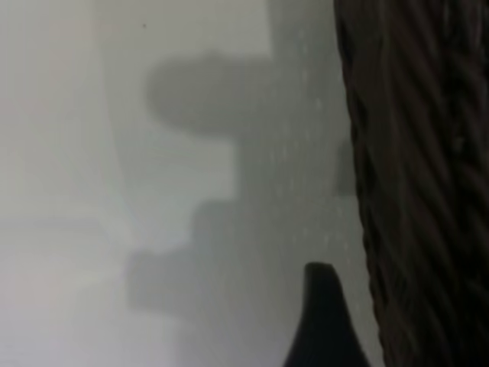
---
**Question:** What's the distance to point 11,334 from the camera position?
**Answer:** About 21.0 cm.

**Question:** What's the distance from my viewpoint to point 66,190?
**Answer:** Approximately 20.5 cm.

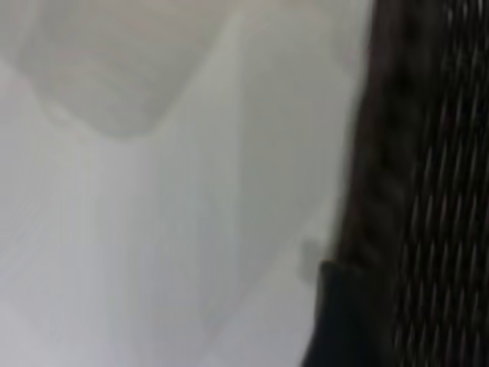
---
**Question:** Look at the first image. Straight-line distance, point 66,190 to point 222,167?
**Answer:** 6.8 cm or so.

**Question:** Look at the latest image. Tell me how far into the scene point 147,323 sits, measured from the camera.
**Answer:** That's 33.0 cm.

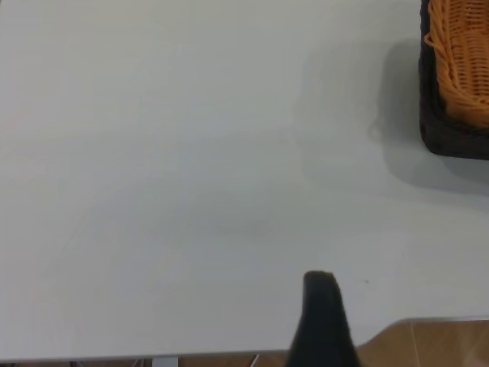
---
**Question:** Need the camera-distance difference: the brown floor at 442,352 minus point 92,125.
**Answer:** It's 72.0 cm farther away.

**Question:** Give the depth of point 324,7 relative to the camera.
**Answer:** Estimated at 64.4 cm.

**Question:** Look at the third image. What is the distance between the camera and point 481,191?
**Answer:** Somewhere near 52.4 cm.

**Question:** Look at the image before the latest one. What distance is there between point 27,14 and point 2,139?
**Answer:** Close to 9.8 cm.

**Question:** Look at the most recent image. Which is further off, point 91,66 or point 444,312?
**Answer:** The more distant is point 91,66.

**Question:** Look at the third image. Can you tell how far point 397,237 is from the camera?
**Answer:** Somewhere near 50.0 cm.

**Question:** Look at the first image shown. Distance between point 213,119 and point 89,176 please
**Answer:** 6.0 cm

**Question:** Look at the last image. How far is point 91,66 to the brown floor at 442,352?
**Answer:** roughly 113.0 cm

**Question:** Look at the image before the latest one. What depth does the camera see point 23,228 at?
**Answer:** About 37.0 cm from the camera.

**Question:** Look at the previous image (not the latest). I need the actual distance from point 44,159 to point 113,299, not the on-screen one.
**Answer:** It's about 11.9 cm.

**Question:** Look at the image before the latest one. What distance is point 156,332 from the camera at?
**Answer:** Point 156,332 sits about 32.8 cm away.

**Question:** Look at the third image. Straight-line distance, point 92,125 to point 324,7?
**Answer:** The distance is about 32.7 cm.

